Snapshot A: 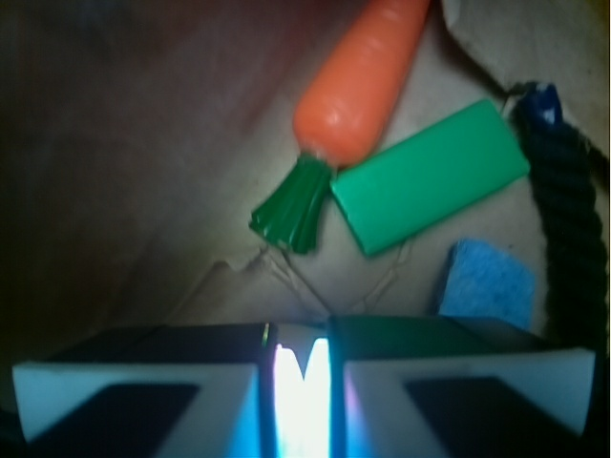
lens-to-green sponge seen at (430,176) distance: 0.10 m.
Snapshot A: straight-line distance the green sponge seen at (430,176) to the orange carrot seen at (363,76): 0.04 m.
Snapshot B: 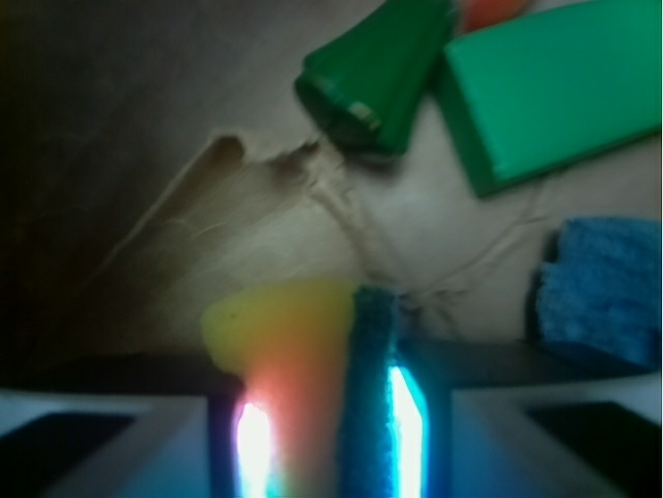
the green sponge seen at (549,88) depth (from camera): 0.06 m.
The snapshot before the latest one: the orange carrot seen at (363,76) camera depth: 0.09 m.
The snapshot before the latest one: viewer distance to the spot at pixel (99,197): 0.09 m.
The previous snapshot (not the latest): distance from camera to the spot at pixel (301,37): 0.11 m.
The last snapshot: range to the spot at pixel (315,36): 0.08 m.
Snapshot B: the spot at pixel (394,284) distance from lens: 0.07 m.
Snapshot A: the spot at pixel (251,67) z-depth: 0.11 m.
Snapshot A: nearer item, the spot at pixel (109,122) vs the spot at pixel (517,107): The spot at pixel (109,122).
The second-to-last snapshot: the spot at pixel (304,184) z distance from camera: 0.10 m.
